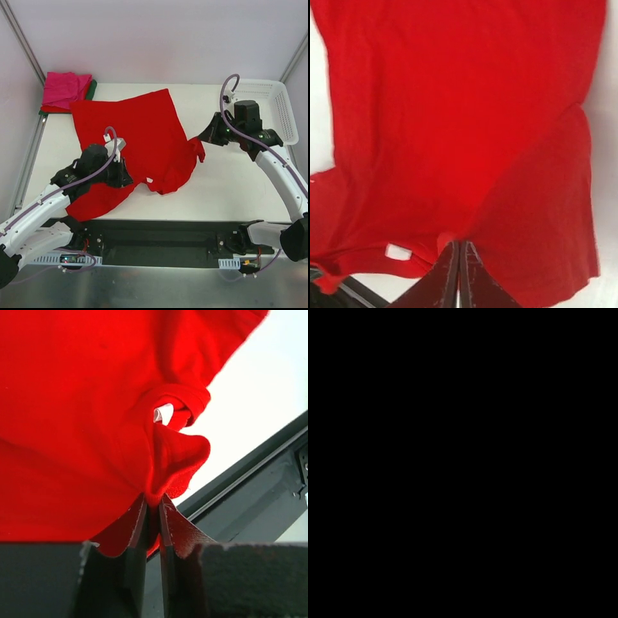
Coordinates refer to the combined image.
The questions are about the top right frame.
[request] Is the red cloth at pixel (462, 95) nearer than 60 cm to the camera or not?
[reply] yes
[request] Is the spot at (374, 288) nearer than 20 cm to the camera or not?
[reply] no
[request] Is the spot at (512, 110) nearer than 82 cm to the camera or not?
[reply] yes
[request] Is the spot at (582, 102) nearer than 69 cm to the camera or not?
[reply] yes
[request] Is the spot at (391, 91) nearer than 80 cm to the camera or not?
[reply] yes
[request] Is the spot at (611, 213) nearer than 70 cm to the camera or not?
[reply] yes
